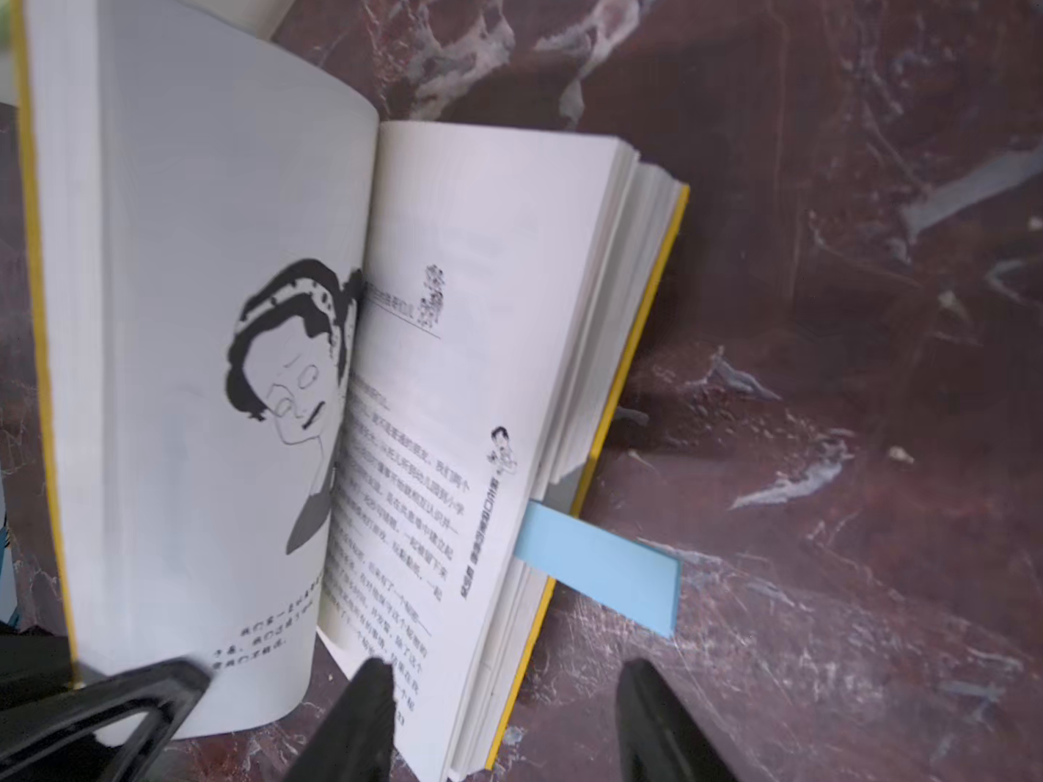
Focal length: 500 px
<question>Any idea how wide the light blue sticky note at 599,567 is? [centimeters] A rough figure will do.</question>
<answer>2 cm</answer>
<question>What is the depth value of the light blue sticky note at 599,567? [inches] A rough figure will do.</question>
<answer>6 in</answer>
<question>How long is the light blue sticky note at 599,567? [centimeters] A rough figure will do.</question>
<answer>5 cm</answer>
